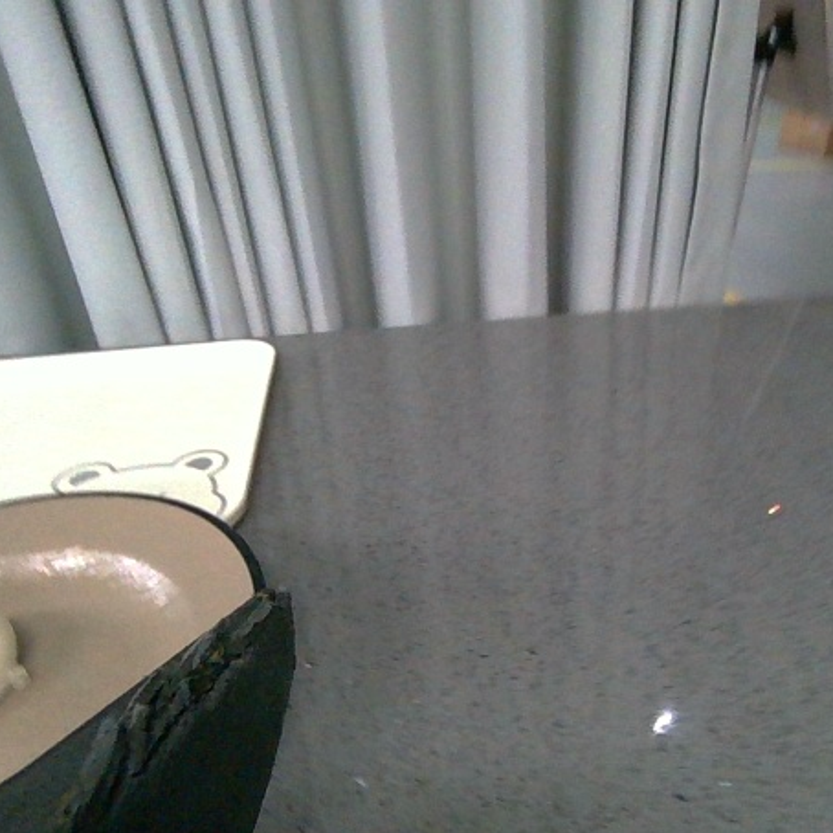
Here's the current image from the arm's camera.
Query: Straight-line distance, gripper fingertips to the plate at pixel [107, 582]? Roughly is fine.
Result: 30 centimetres
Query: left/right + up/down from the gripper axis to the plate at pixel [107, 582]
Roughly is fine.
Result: left 19 centimetres and down 14 centimetres
